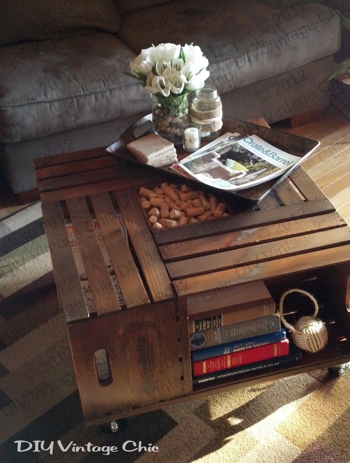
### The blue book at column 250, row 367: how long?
About 0.9 ft

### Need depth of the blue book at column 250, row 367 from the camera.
About 6.0 ft

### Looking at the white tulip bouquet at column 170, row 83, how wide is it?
About 0.8 ft

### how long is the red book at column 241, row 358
About 0.8 ft

